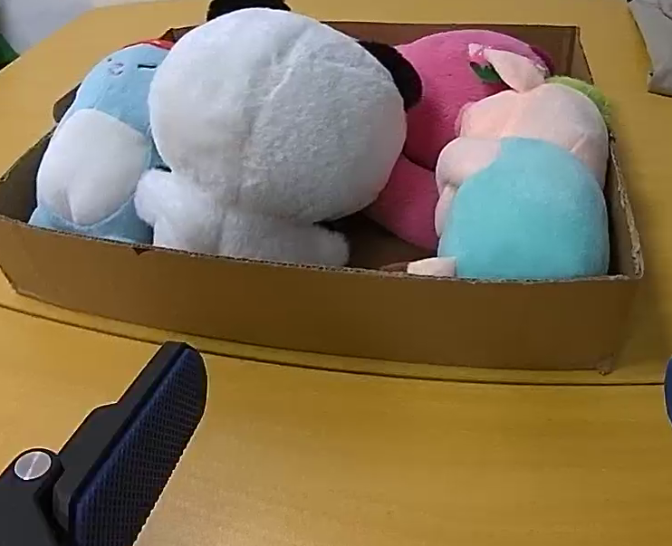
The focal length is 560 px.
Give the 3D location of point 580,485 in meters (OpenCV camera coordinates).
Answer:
(0.120, 0.115, 0.253)

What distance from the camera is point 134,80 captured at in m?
0.371

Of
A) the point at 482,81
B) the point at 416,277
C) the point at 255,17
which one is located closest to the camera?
the point at 416,277

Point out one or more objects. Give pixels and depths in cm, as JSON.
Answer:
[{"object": "yellow wooden table", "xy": [443, 512], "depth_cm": 26.0}]

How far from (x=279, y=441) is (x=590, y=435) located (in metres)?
0.170

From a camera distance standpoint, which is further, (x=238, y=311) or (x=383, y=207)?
(x=383, y=207)

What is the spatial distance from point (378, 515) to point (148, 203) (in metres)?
0.228

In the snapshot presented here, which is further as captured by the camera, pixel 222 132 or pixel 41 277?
pixel 41 277

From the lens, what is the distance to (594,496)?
0.248m

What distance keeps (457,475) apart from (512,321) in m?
0.087

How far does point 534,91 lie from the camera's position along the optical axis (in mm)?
311

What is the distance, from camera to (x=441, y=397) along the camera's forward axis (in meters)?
0.309

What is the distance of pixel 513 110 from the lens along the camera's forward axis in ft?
1.006

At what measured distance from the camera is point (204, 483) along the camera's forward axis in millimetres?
287

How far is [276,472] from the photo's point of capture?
11.37 inches

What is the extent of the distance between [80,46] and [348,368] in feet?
2.690

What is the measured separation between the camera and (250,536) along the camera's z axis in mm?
263

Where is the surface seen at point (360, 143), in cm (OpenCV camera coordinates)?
(1.3, -7.2, 30.4)
